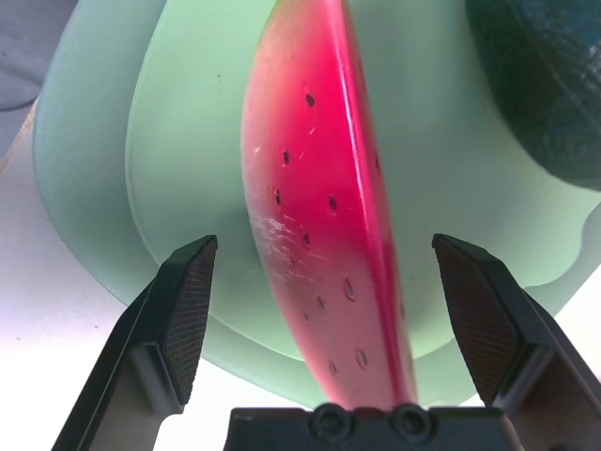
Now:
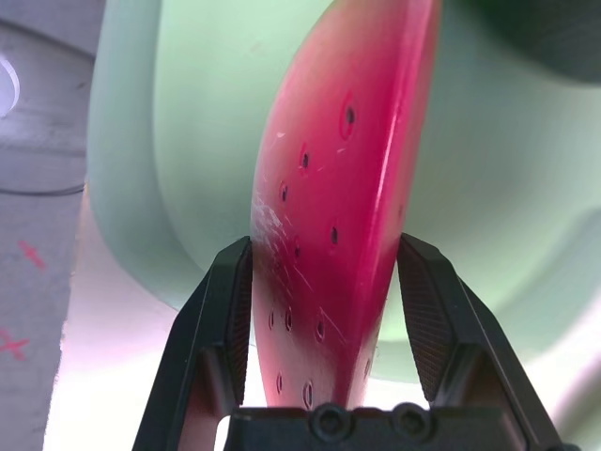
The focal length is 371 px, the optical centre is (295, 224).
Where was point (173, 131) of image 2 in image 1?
[158, 90]
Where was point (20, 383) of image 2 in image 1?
out of view
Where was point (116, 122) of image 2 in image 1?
[93, 58]
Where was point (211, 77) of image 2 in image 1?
[220, 47]
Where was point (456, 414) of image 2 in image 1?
on the gripper
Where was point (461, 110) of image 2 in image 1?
[453, 165]
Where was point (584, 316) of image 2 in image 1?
hidden
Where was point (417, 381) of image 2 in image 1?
hidden
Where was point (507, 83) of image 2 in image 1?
[499, 153]
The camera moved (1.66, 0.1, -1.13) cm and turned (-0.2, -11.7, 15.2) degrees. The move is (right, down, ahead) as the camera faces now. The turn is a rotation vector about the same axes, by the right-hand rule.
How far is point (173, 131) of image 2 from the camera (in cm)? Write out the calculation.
In image 1: (158, 90)
Lens distortion: small
Corrected for the turn = (158, 90) rotated by (0.2, 11.7, -15.2) degrees = (210, 125)
Disparity in x = 210 − 173 = 37 px
Pixels from centre = 210 − 295 = -85 px
Depth = (focal length × move right − pixels from centre × move ahead) / disparity = (371 × 1.66 − (-85) × (-1.13)) / 37 = (615.86 − 96.05) / 37 = 519.81 / 37 = 14.0 cm
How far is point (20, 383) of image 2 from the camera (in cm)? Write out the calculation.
In image 1: out of view, so can't triangulate
Depth ≈ 95.3 cm
